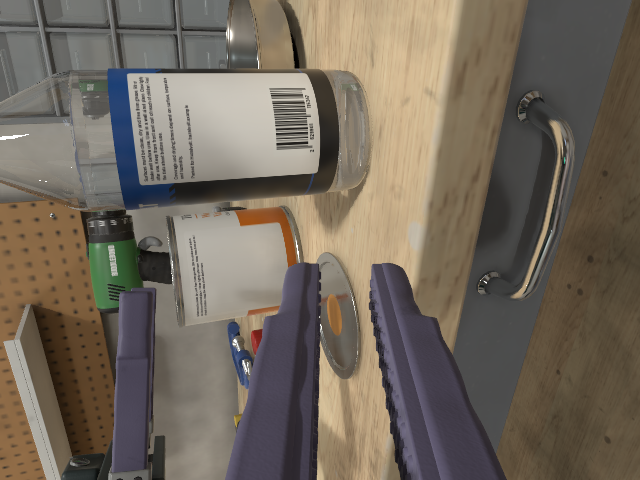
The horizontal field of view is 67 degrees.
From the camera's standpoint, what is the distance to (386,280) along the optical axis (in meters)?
0.150

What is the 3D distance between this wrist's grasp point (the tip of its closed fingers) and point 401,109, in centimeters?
11.9

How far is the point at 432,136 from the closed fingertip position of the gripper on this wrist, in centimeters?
9.5

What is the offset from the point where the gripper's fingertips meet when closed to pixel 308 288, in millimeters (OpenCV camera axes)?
(-12, -1, -22)

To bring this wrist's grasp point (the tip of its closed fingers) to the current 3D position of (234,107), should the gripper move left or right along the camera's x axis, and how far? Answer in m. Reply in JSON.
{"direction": "left", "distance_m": 0.053}

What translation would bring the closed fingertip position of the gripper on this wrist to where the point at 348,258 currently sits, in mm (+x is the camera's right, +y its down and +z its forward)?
(11, -3, 173)

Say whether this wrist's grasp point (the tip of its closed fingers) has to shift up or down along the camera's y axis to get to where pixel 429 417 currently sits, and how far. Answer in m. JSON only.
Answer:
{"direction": "down", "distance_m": 0.018}

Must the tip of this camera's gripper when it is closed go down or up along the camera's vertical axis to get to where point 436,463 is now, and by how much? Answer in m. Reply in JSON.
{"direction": "down", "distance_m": 0.022}

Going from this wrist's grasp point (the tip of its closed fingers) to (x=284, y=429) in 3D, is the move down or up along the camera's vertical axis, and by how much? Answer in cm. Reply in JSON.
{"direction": "down", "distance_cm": 1.9}

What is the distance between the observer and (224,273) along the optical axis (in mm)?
427

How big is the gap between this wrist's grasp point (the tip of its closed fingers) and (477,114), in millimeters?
112

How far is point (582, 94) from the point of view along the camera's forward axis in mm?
309

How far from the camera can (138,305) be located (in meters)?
0.276

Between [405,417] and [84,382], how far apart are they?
0.962m

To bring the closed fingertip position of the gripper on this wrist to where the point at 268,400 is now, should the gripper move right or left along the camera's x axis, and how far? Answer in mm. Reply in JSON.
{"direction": "left", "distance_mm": 19}

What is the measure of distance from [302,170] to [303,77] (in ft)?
0.173

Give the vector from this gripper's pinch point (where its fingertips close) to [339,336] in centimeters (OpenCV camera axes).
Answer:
(0.6, 5.9, 20.5)

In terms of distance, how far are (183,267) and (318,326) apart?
311 mm

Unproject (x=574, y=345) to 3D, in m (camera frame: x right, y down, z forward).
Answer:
(0.509, 0.211, 0.964)

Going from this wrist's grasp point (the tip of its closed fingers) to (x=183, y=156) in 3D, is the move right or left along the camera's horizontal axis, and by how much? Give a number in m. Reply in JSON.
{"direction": "left", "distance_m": 0.078}
